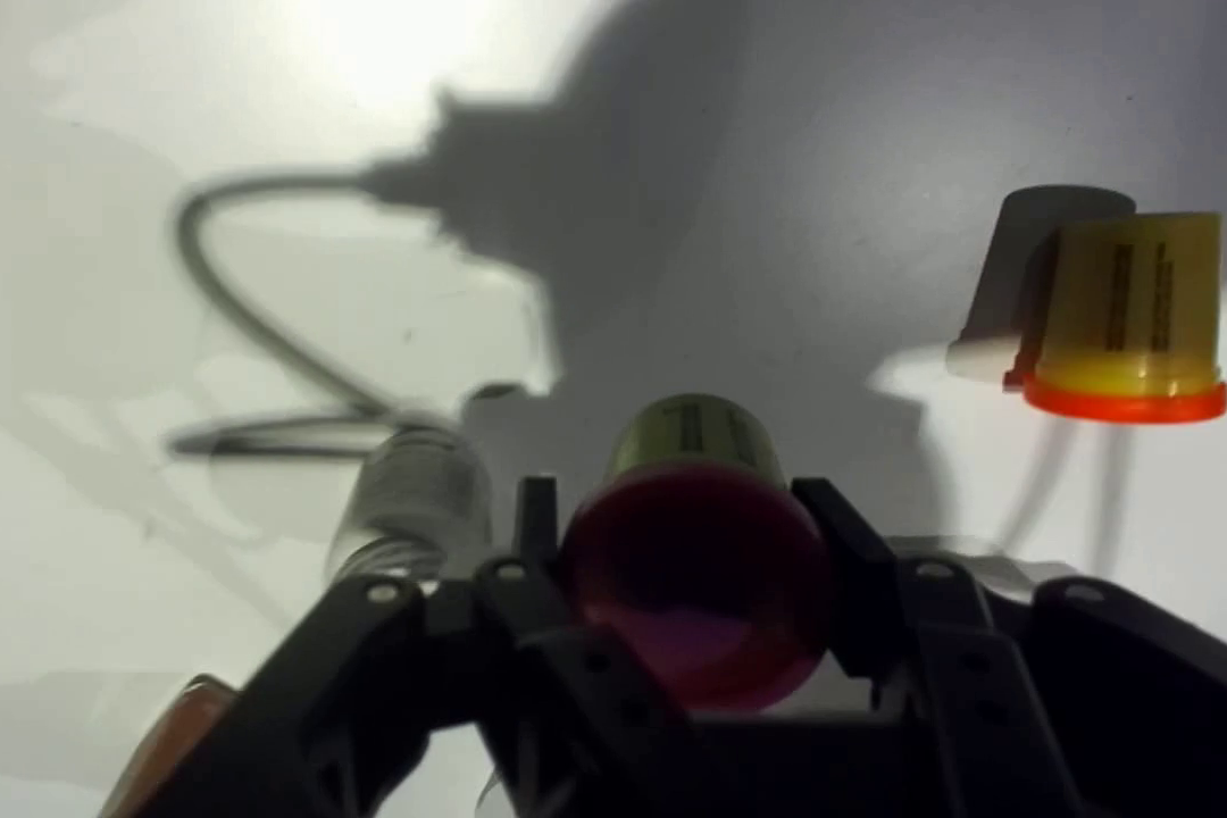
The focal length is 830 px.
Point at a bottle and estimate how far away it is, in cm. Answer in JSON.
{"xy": [411, 535], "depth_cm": 21.7}
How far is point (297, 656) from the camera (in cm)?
10.4
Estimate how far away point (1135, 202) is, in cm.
25.7
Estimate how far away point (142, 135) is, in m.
0.24
